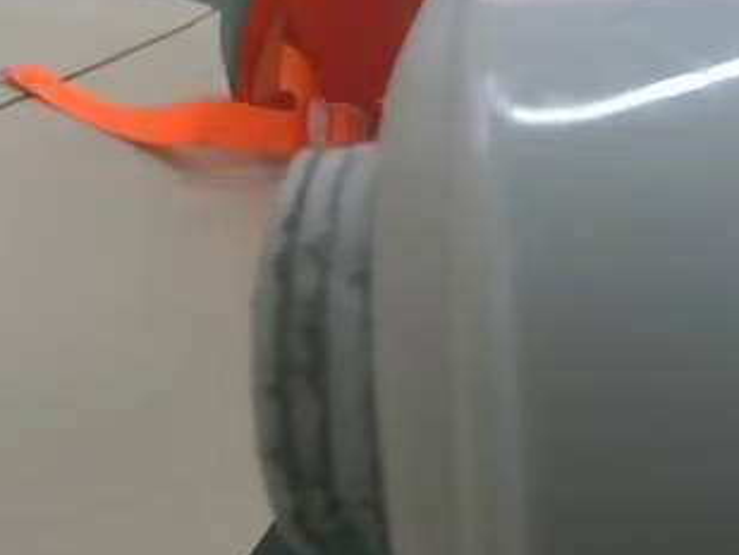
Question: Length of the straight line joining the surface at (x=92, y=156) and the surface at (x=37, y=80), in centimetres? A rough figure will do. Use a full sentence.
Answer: The estimated distance from the surface at (x=37, y=80) to the surface at (x=92, y=156) is 7cm.

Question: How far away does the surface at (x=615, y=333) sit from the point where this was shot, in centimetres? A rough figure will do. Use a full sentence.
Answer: Looking through the camera, the surface at (x=615, y=333) is about 5cm away.

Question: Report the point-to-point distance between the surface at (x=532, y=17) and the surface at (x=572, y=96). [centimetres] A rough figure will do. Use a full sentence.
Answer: The surface at (x=532, y=17) and the surface at (x=572, y=96) are 1cm apart.

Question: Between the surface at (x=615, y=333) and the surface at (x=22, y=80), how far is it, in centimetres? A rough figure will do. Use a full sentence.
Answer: Going straight from the surface at (x=22, y=80) to the surface at (x=615, y=333) covers 46cm.

